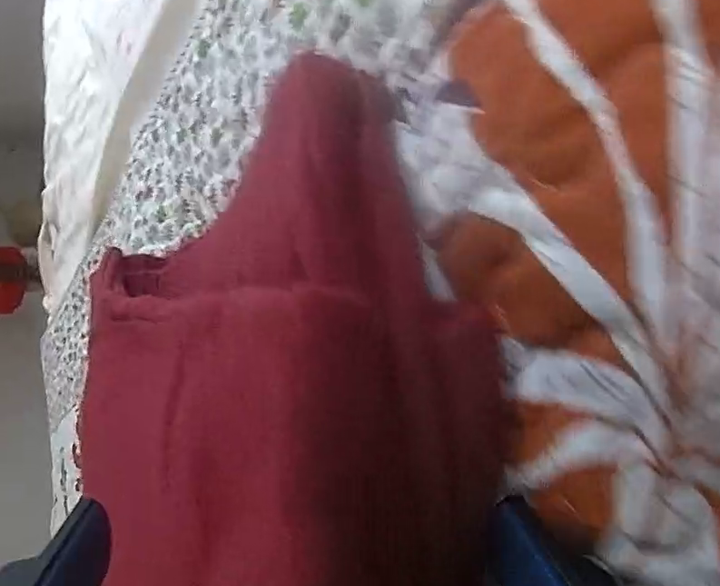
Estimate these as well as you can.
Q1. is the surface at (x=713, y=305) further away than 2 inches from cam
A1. yep

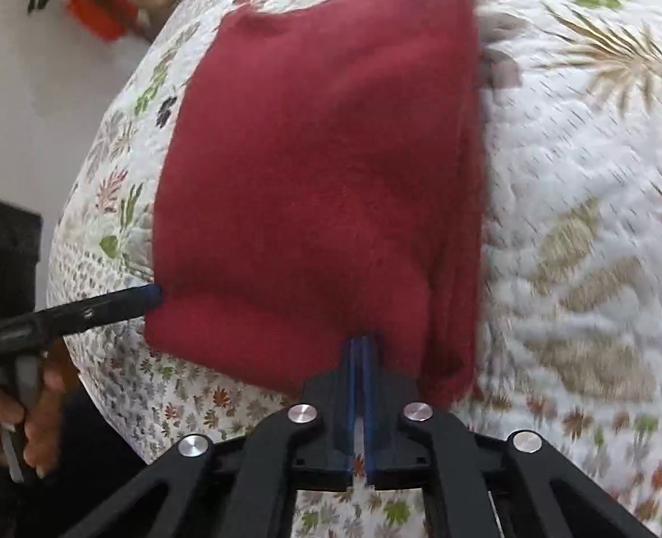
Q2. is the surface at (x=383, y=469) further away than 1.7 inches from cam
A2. yep

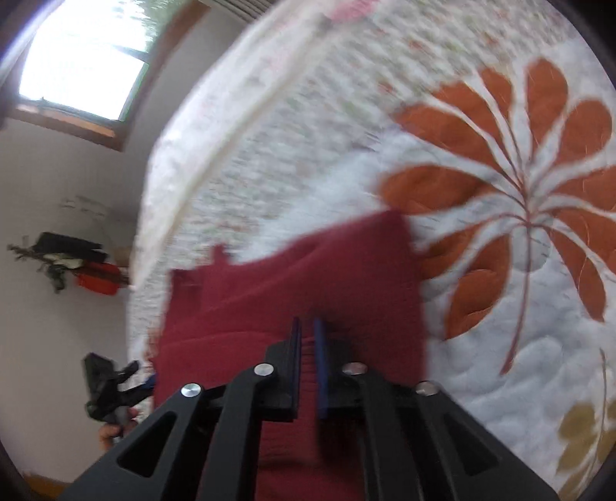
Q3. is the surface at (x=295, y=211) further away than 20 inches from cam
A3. nope

